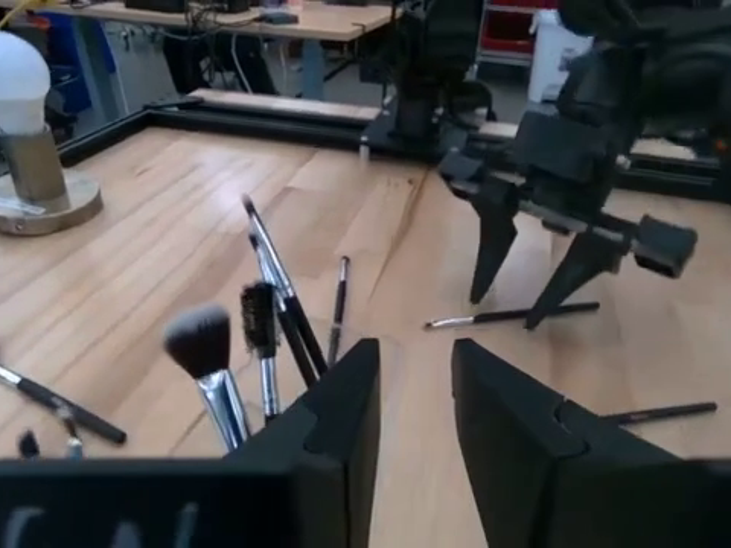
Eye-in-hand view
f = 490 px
Which has the larger depth value, the surface at (32,198) or the surface at (340,37)?
[A] the surface at (32,198) [B] the surface at (340,37)
B
So how far is the surface at (32,198) from the surface at (599,283)?
[A] 32 cm [B] 122 cm [C] 78 cm [D] 50 cm
D
What's the straight distance from the surface at (340,37) over to the surface at (354,338)?
[A] 22 cm [B] 161 cm [C] 83 cm [D] 43 cm
B
